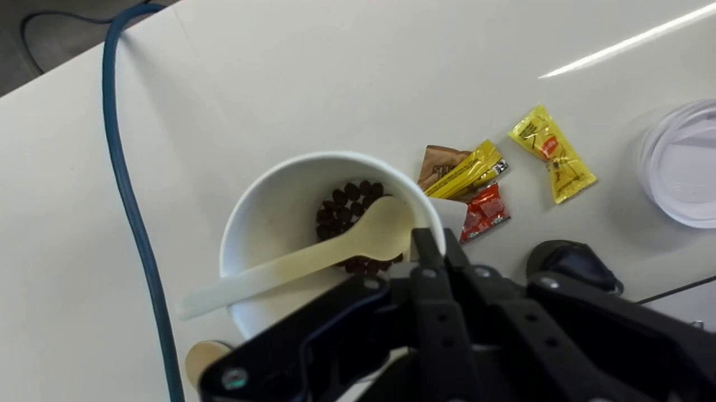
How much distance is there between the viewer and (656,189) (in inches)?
12.19

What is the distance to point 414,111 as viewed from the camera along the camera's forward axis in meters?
0.339

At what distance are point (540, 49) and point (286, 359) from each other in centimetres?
31.7

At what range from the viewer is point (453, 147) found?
34.3cm

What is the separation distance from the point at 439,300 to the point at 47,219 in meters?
0.427

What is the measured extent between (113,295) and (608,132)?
18.60 inches

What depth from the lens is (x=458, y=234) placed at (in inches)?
13.56

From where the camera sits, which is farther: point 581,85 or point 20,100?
point 20,100

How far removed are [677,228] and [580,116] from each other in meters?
0.125

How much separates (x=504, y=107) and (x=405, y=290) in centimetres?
25.4

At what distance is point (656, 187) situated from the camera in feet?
1.015

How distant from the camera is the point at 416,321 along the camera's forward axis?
98 millimetres

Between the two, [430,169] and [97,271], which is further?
[97,271]

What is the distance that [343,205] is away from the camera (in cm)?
21.7

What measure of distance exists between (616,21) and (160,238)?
1.396 ft

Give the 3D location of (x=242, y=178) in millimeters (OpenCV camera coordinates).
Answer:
(-105, -22, 367)

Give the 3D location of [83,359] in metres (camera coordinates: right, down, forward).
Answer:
(-0.287, 0.161, 0.426)

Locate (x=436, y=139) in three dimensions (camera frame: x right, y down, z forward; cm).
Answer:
(6.4, -5.4, 34.3)

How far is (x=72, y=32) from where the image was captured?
3.894ft

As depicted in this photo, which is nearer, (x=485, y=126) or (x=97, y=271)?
(x=485, y=126)

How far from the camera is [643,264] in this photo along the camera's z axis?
34.9cm

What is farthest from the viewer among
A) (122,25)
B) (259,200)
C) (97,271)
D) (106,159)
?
(97,271)

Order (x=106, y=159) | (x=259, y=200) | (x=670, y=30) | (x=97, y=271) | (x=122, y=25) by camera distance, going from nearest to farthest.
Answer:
(x=259, y=200)
(x=670, y=30)
(x=122, y=25)
(x=106, y=159)
(x=97, y=271)
